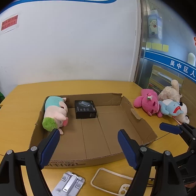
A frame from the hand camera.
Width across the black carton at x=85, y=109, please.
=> ~10.2 cm
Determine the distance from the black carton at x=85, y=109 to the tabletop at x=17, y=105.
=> ~47.2 cm
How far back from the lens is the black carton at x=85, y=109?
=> ~44.0 cm
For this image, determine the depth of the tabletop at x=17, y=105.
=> ~49.3 cm
